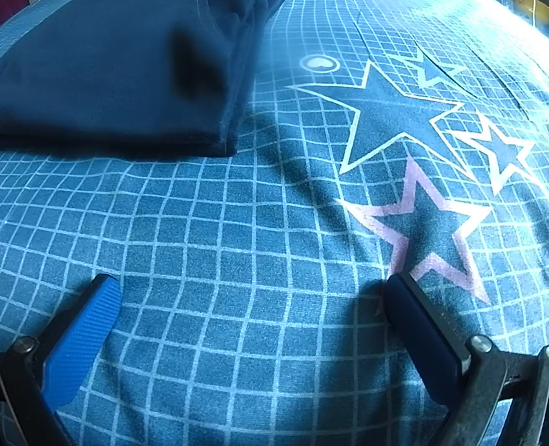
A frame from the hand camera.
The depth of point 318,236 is twelve centimetres.
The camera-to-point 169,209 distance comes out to thirteen centimetres.
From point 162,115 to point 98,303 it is eleven centimetres.
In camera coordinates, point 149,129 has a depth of fifteen centimetres.
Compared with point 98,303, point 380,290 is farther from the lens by two centimetres.
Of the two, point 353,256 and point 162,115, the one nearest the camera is point 353,256.
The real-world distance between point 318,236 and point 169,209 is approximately seven centimetres.
